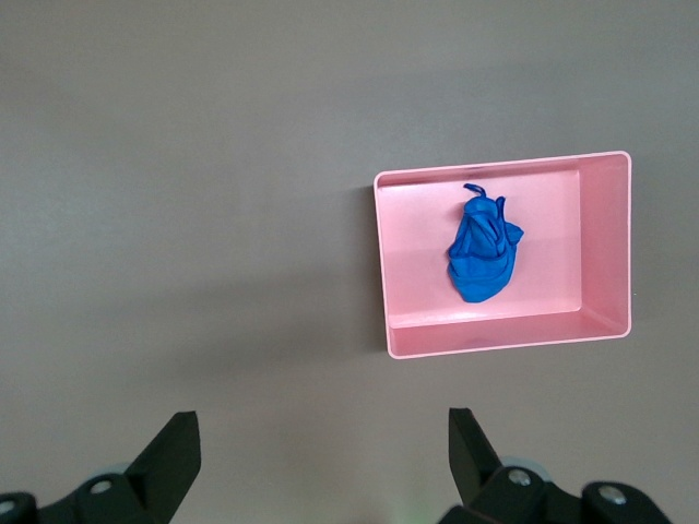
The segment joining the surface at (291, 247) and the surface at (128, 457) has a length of 438mm.
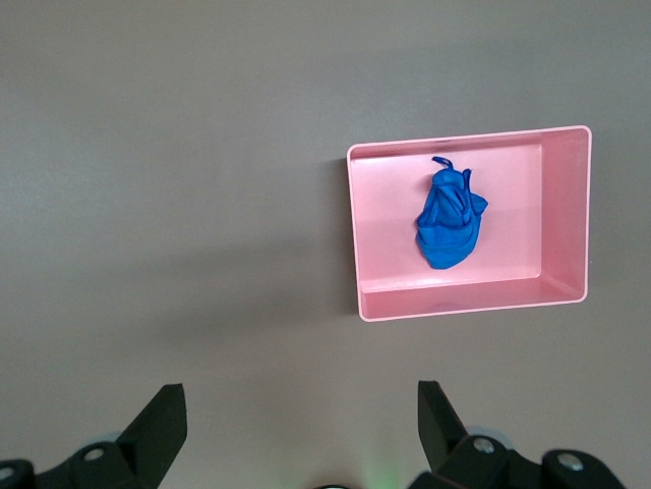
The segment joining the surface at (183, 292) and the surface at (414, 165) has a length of 424mm.
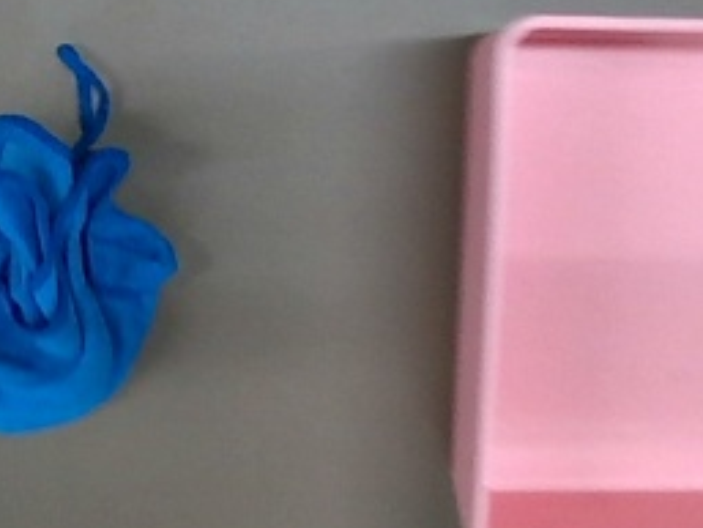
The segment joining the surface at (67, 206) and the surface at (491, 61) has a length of 181mm.
